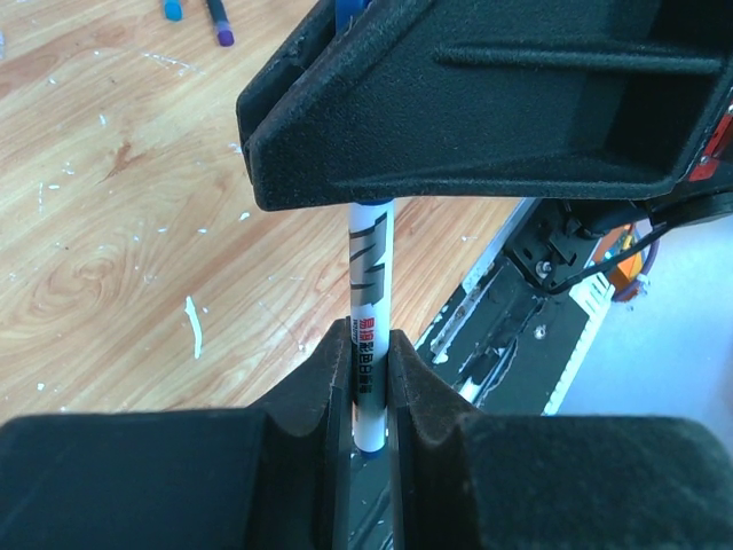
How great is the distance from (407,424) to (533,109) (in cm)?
6.0

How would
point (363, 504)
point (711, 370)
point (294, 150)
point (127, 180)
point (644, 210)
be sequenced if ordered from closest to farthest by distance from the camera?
point (294, 150)
point (127, 180)
point (363, 504)
point (644, 210)
point (711, 370)

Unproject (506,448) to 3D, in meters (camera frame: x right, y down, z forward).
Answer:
(0.010, 0.012, 0.032)

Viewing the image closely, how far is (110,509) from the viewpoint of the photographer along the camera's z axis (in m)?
0.030

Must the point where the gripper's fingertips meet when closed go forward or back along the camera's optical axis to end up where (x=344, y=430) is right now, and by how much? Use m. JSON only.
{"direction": "back", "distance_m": 0.042}

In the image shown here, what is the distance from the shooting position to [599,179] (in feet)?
0.280

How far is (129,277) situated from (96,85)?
0.110 metres

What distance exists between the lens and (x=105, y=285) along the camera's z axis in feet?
0.750

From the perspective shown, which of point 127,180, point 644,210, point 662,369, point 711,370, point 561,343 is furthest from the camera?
point 711,370

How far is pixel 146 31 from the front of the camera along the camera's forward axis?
0.860 feet

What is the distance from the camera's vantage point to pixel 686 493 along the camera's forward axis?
0.030 metres

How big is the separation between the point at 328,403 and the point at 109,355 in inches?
7.43

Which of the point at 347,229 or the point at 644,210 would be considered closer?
the point at 347,229

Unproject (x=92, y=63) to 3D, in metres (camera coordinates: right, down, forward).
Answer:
(-0.156, -0.120, 0.245)

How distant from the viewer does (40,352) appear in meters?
0.211

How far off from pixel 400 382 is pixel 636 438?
65 millimetres

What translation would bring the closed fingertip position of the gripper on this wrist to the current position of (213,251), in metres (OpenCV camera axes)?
(-0.091, -0.034, 0.107)

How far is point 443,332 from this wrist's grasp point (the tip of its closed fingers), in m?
0.177

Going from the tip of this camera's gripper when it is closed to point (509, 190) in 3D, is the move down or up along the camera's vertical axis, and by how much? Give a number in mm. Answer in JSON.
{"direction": "up", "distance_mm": 35}

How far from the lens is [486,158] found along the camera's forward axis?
8.4 cm

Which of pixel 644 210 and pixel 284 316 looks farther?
pixel 644 210

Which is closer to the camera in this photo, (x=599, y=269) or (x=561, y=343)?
(x=599, y=269)

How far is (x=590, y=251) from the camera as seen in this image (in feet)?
1.287

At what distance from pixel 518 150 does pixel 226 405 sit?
0.214m

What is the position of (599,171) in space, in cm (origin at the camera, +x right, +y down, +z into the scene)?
(4.4, -2.1, 8.7)

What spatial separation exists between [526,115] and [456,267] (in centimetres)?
25.6

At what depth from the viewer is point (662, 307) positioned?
44.0 centimetres
